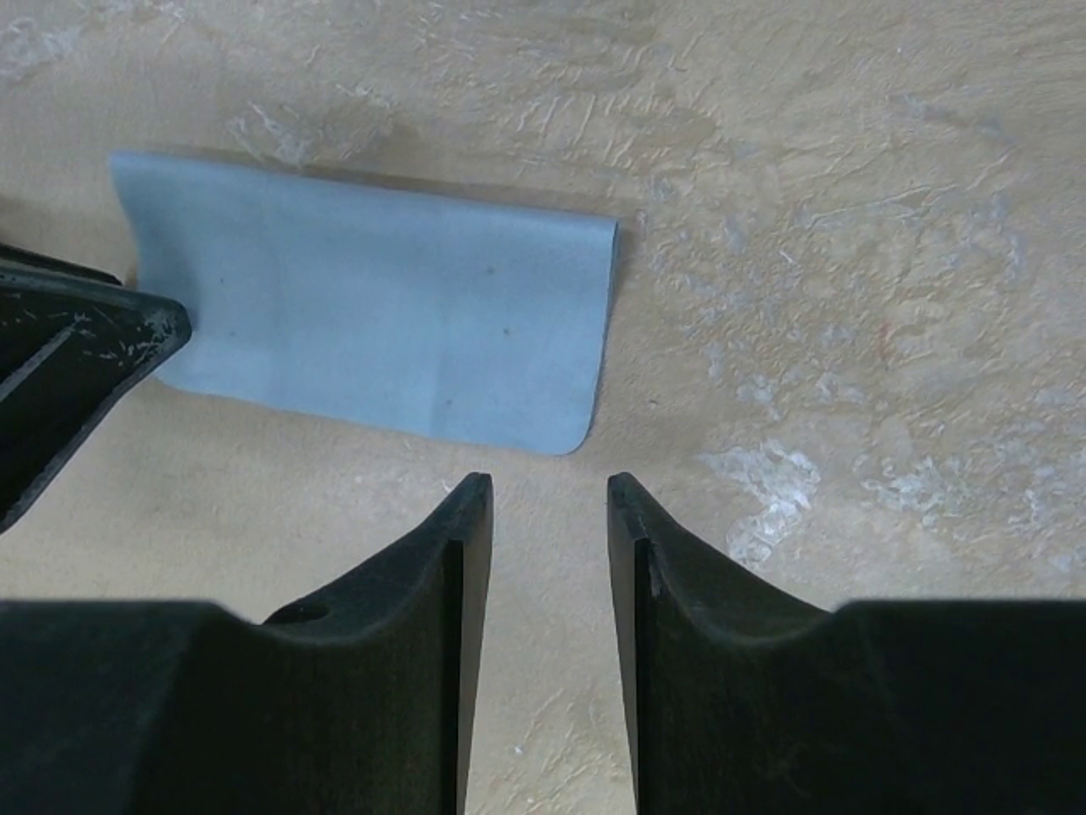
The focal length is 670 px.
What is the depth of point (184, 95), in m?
0.18
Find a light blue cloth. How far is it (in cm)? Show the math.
Location: (428, 314)
Edge pixels: (334, 416), (367, 187)
Apparent span = √((367 - 334)² + (416 - 187)²) = 231 px
True span ≈ 6.5 cm
Depth = focal length · true span / apparent span = 670 · 6.5 / 231 = 18.9 cm
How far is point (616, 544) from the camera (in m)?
0.12
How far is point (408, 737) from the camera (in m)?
0.06
